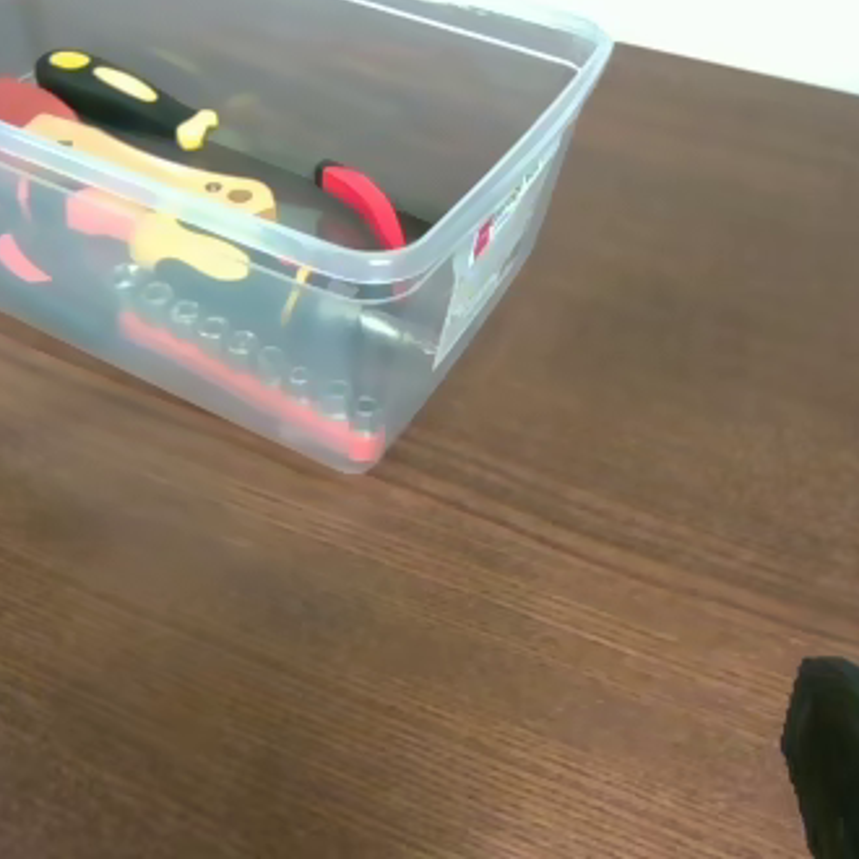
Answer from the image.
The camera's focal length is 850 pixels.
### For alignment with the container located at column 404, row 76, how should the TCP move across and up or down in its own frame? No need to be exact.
You'd move 1 cm right and 4 cm up.

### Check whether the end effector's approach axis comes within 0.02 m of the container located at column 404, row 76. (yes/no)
no

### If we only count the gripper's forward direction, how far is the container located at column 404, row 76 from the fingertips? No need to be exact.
Around 32 cm forward.

